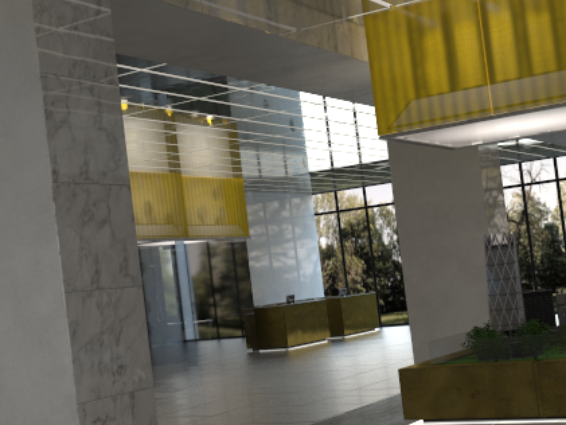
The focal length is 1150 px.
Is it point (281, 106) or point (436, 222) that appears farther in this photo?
point (281, 106)

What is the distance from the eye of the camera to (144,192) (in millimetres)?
33486

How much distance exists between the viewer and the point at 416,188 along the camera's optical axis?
23313 millimetres

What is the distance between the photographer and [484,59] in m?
16.8

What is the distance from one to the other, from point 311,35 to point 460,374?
5159 mm

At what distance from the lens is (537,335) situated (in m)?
17.2

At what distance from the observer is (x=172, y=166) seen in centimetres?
3339

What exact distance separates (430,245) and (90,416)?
1370cm

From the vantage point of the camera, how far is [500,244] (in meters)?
19.5

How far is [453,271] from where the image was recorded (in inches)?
907

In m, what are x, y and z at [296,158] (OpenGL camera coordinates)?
(0.31, 1.61, -35.74)

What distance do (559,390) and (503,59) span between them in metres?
4.44

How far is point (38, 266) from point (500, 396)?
867 centimetres

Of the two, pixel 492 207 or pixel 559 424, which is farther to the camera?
pixel 492 207

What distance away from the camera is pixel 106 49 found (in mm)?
11386

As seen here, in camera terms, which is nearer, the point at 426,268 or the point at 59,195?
the point at 59,195

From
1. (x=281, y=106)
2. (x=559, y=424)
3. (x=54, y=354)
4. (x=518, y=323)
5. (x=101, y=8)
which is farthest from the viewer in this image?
(x=281, y=106)

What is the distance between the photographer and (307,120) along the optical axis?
2773cm

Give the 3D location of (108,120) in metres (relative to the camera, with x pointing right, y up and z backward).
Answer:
(-1.66, 0.91, -11.23)

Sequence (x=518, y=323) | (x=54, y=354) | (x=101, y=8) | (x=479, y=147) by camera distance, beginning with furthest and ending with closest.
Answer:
(x=479, y=147) > (x=518, y=323) > (x=101, y=8) > (x=54, y=354)

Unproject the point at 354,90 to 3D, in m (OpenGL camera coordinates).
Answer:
(1.12, 2.05, -20.76)

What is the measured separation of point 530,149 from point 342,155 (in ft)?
30.5

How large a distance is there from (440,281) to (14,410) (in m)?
13.8
